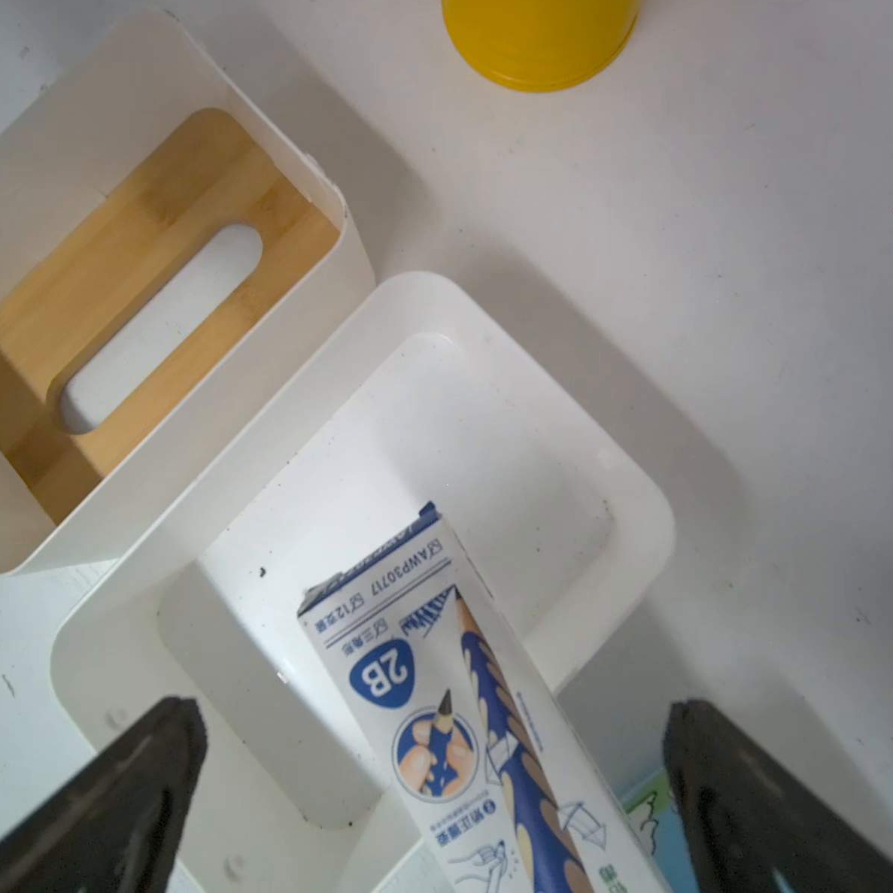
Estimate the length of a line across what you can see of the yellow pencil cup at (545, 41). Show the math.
True span ≈ 7.6 cm
Endpoints: (453, 41), (626, 41)
Apparent span = 626 − 453 = 173 px
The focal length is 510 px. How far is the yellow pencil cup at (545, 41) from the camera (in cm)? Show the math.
Distance from the camera = focal length × true span ÷ apparent span = 510 × 7.6 ÷ 173 = 22.4 cm
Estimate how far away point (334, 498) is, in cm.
22.1
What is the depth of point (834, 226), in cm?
22.1
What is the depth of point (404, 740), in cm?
13.7
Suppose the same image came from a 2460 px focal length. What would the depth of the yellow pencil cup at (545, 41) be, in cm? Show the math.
Distance from the camera = focal length × true span ÷ apparent span = 2460 × 7.6 ÷ 173 = 108.1 cm
